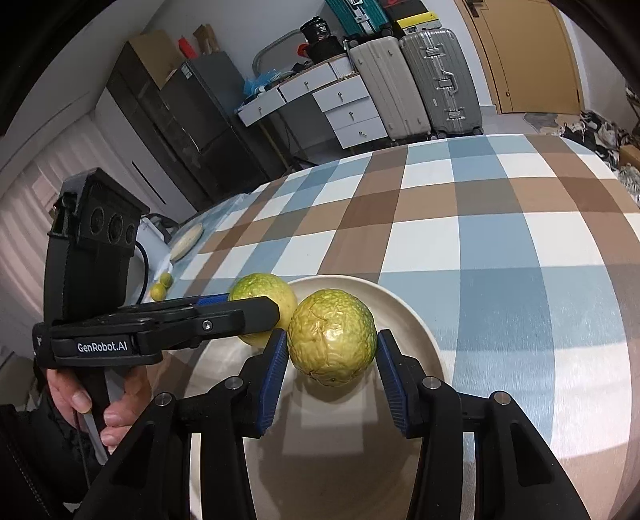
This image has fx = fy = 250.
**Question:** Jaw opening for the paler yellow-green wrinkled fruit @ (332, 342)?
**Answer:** 4.6 cm

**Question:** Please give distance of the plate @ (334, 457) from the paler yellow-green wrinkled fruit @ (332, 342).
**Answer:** 8.0 cm

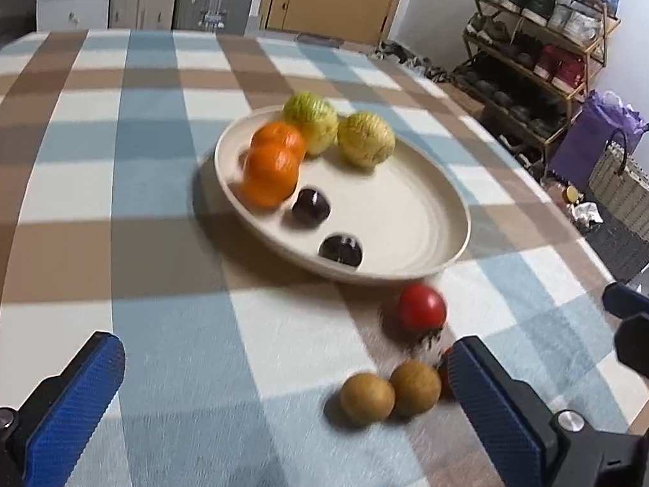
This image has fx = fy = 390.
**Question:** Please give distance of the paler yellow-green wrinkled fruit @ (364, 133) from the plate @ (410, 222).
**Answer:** 9.3 cm

